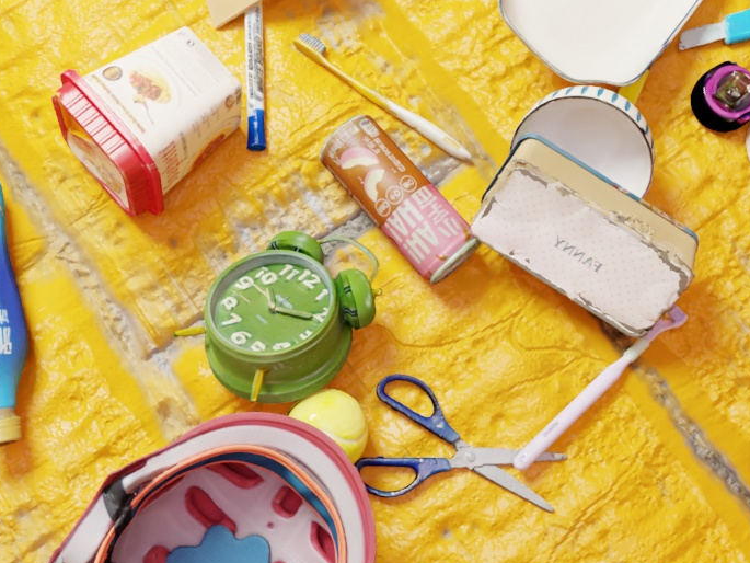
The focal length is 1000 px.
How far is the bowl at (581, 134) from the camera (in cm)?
83.0
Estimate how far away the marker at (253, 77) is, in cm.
88.2
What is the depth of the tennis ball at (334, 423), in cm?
77.4
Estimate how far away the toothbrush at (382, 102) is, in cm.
87.9
